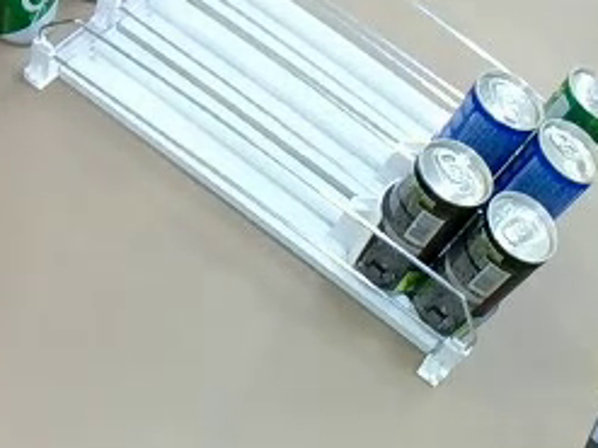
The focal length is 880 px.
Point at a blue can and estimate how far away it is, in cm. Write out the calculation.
Pixel: (497, 115)
Edges: (466, 98), (524, 142)
Span in pixels = √((524 - 466)² + (142 - 98)²) = 73 px
Physical span ≈ 4.8 cm
Distance = focal length × physical span / span in pixels = 880 × 4.8 / 73 = 57.9 cm
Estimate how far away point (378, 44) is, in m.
0.747
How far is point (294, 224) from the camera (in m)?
0.627
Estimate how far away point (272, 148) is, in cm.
65.2
